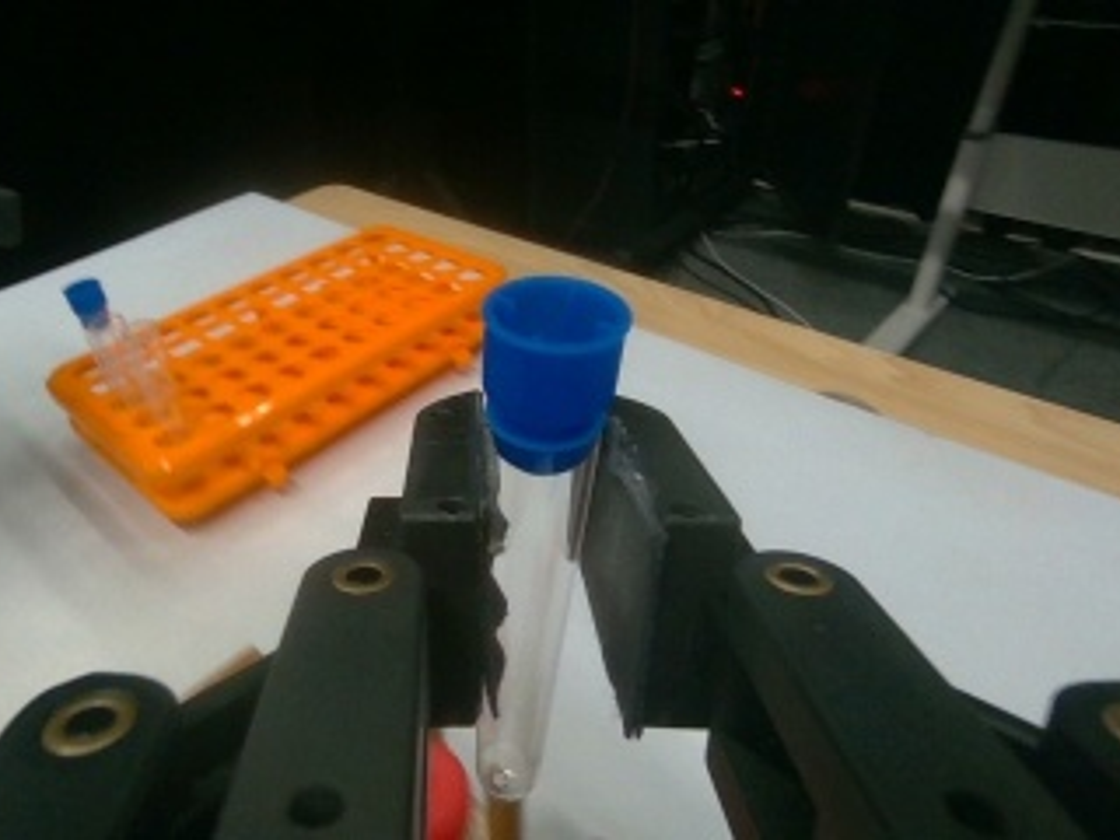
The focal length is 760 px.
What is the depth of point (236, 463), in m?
0.371
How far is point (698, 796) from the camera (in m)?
0.253
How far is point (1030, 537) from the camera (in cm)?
33.2
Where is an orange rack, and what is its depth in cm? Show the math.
Pixel: (309, 344)
Endpoints: (101, 456), (503, 274)
Size in pixels = sqrt((503 - 101)^2 + (456 - 274)^2) = 441 px
Actual size ≈ 24.0 cm
Distance = focal length * actual size / size in pixels = 760 * 24.0 / 441 = 41.4 cm
